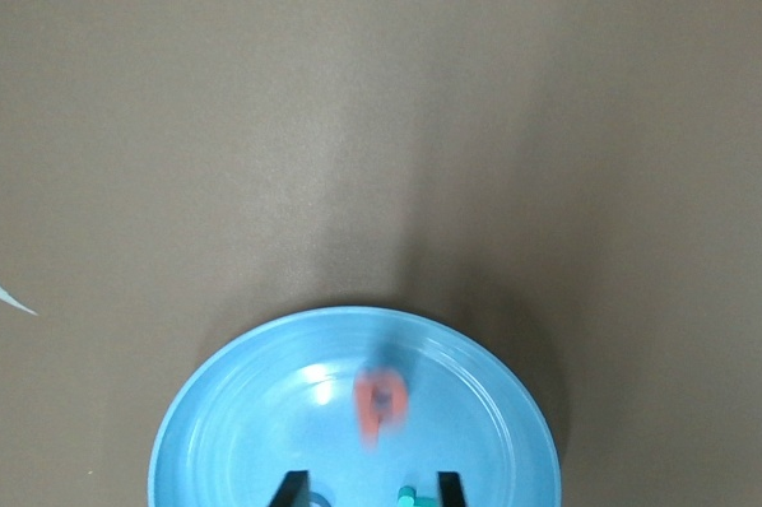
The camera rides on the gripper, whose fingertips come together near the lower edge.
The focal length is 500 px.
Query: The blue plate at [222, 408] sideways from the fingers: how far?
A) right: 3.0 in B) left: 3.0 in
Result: B) left: 3.0 in
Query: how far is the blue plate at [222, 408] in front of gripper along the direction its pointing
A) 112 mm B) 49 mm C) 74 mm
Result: C) 74 mm
